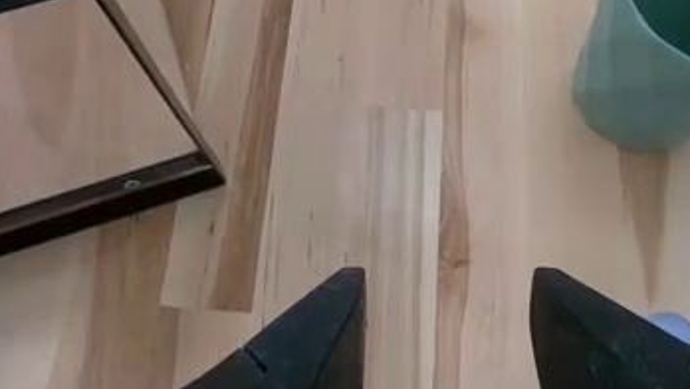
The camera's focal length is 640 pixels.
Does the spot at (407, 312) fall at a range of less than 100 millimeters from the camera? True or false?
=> false
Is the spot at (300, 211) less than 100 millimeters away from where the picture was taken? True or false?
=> false
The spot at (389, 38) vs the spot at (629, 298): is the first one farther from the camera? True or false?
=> true
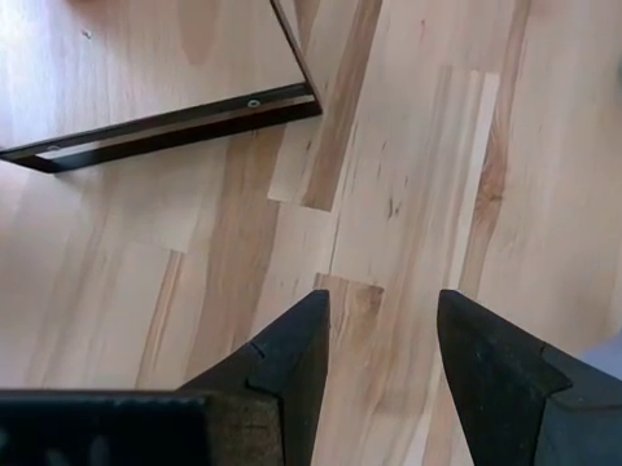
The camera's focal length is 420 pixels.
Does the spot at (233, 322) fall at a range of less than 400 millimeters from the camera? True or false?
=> true
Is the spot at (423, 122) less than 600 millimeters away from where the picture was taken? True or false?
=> true
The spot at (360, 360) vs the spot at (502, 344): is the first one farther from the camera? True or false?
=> true
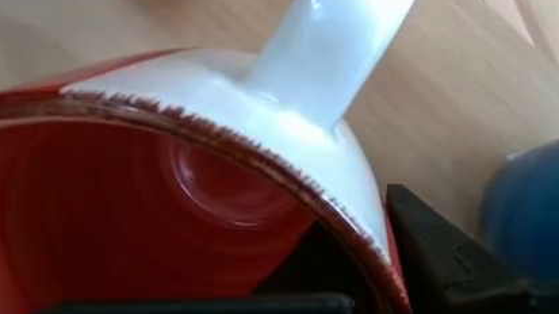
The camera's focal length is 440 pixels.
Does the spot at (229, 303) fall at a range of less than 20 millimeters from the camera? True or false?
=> false
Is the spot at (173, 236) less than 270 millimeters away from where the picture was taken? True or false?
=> true
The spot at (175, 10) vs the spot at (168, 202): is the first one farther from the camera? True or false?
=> true
